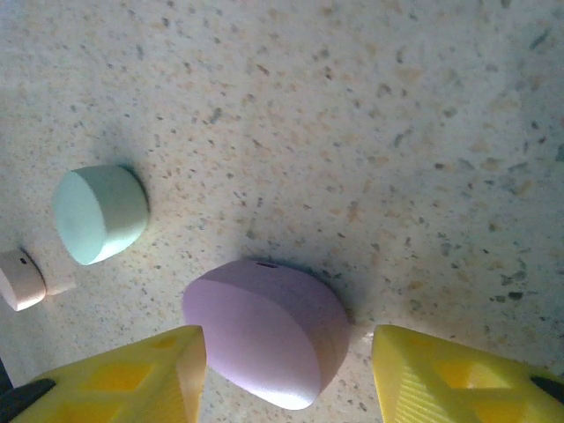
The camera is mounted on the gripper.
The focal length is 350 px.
What depth does the camera see the spot at pixel column 325, row 302 at? Roughly is fine.

Approximately 0.10 metres.

Verify: the purple charging case near column 264, row 326 has smaller depth from the camera than the spot at pixel column 481, row 140. Yes or no?

No.

Estimate the camera's range to the mint case near column 97, row 211. Roughly is fine.

Looks like 0.15 metres.

